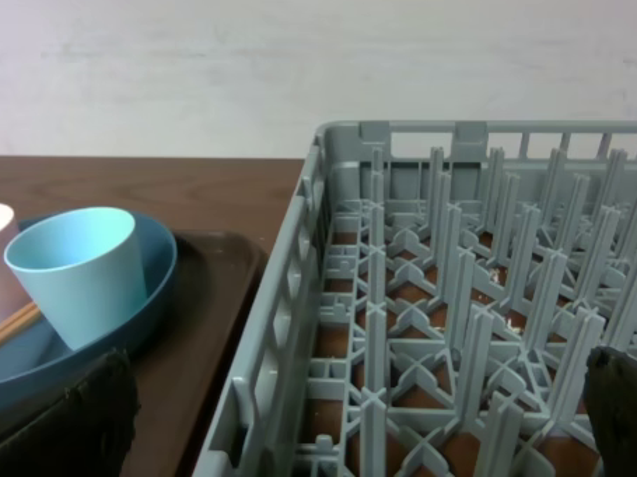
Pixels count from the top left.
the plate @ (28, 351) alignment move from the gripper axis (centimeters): left: 23.0, down: 14.5
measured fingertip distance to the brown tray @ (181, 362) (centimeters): 26.2
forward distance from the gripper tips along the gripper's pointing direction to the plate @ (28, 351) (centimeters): 18.0
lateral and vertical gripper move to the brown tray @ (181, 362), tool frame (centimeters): left: 12.0, down: 15.1
